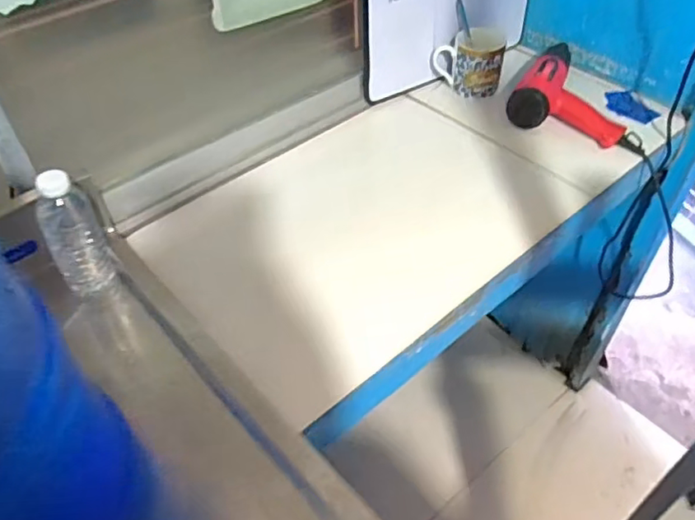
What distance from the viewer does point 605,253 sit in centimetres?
122.9

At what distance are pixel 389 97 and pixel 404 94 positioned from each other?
0.04 m

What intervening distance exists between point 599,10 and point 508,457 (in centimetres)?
103.7

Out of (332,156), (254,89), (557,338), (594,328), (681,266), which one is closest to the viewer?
(332,156)

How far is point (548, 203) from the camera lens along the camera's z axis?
2.835 ft

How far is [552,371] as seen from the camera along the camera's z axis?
1.59 m

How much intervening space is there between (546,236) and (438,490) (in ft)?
2.71

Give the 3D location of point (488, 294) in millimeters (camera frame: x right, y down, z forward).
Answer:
(194, 47, 788)

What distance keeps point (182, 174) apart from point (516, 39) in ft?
2.43

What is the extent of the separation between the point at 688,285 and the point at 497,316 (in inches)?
25.91

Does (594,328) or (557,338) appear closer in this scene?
(594,328)

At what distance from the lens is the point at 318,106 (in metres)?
1.00

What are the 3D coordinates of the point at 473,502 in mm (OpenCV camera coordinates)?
(302, 584, 1384)

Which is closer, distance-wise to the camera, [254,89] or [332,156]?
[332,156]

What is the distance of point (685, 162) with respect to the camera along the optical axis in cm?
101.9

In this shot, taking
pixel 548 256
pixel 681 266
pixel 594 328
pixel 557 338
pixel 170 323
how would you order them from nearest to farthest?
pixel 170 323, pixel 548 256, pixel 594 328, pixel 557 338, pixel 681 266

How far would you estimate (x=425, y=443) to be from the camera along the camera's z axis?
57.26 inches

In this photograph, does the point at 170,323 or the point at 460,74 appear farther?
the point at 460,74

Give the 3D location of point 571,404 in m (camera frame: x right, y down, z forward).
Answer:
(0.597, 0.385, 1.530)

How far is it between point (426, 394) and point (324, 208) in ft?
2.73

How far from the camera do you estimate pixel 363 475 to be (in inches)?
55.40

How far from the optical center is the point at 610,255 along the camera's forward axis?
1.23 metres

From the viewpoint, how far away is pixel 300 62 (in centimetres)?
112.8
